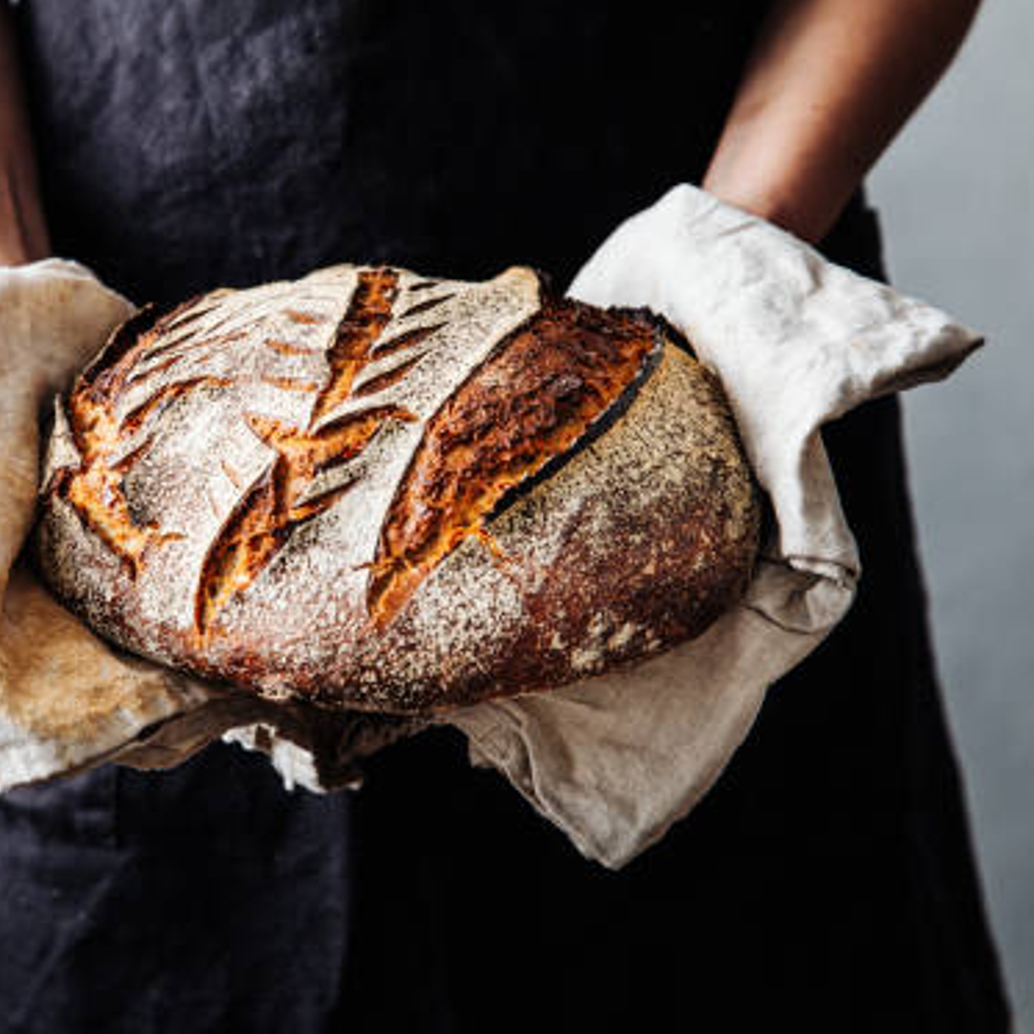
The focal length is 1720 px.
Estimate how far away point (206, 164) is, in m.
0.881
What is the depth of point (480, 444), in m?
0.647
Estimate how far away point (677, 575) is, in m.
0.643
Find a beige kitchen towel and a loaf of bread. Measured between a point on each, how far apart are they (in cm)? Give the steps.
Beige kitchen towel: pixel (550, 744), depth ≈ 72.5 cm
Loaf of bread: pixel (395, 489), depth ≈ 64.3 cm
Gap across the image ≈ 12.9 cm
Depth gap = 72.5 − 64.3 = 8.2 cm
Straight-line distance = √(gap across the image² + depth gap²) = √(12.9² + 8.2²) = 15.3 cm
